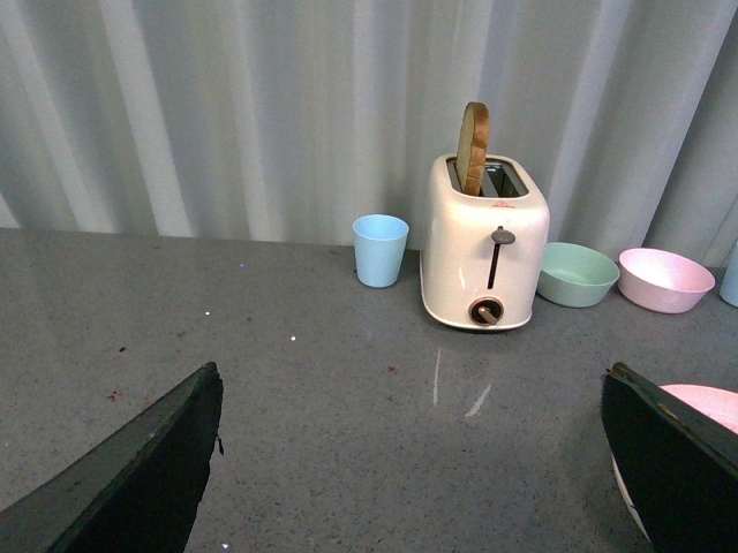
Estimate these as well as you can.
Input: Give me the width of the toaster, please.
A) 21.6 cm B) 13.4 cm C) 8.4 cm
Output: B
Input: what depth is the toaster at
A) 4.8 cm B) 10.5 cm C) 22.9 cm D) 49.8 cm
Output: D
